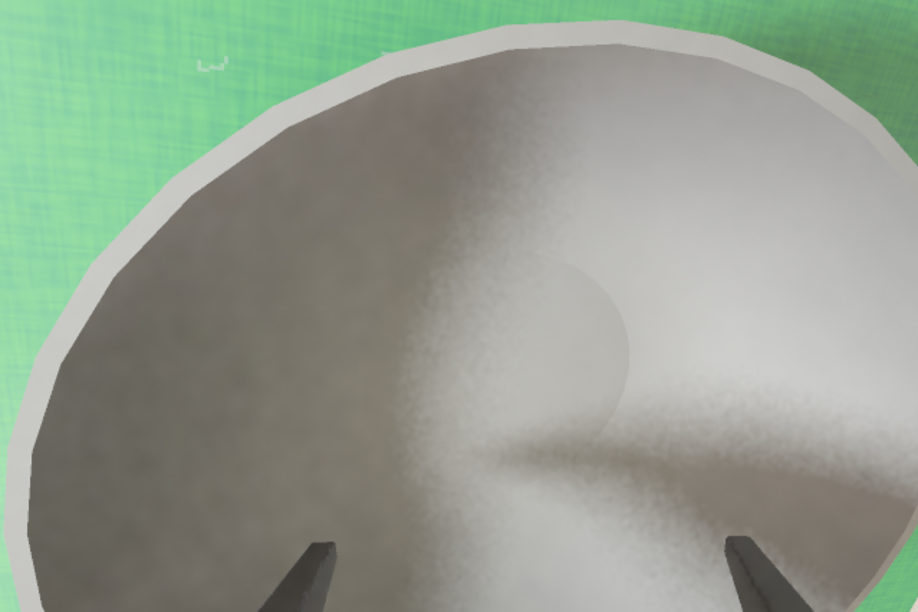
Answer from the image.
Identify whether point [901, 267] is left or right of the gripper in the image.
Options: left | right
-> right
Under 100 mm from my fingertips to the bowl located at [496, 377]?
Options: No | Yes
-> Yes
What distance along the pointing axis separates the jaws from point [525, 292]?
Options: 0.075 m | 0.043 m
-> 0.043 m
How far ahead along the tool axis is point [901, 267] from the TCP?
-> 0.014 m
